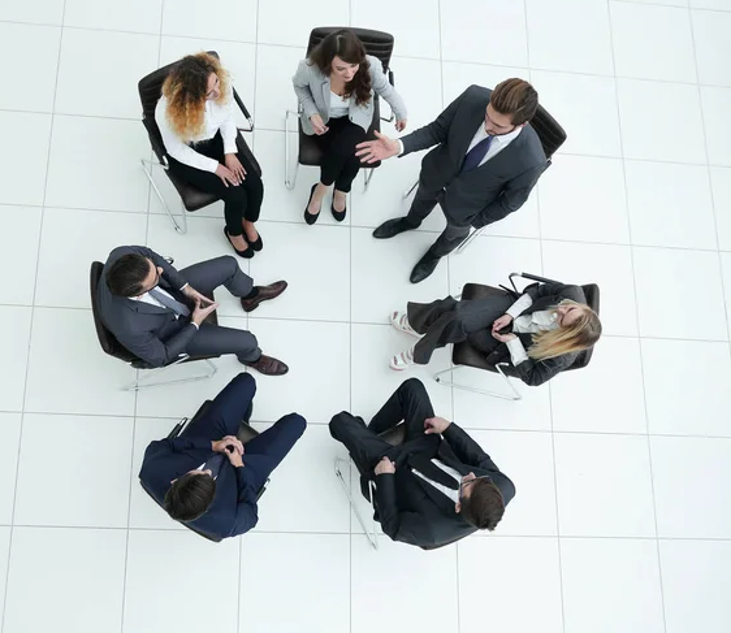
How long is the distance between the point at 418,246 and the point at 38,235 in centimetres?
226

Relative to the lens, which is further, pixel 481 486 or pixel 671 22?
pixel 671 22

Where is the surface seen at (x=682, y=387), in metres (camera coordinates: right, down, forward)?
(1.99, 0.45, 3.96)

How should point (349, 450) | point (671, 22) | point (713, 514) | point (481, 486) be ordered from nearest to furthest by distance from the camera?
point (481, 486) → point (349, 450) → point (713, 514) → point (671, 22)

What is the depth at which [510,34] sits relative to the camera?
4337 mm

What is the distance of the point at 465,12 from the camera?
14.1 feet

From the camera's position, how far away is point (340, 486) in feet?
11.6

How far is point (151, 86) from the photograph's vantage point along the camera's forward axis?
3070mm

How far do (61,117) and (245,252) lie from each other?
142 cm

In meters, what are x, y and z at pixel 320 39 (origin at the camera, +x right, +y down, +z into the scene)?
(-0.24, -1.45, 3.27)

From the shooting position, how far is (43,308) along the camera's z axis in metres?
3.53

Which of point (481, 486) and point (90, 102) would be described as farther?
point (90, 102)

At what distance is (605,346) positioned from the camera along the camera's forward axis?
3.97 meters

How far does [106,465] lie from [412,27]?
337cm

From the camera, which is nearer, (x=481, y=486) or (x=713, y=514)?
(x=481, y=486)

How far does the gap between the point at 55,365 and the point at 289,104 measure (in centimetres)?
212

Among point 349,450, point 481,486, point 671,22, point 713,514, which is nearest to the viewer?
point 481,486

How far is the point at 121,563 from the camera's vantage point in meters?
3.31

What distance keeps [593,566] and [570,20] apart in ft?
11.9

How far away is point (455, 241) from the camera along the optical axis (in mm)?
3640

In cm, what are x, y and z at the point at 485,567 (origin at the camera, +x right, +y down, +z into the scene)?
(68, 143, 356)

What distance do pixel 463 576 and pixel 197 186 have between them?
2.62 metres

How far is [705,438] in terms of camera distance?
3.91 m
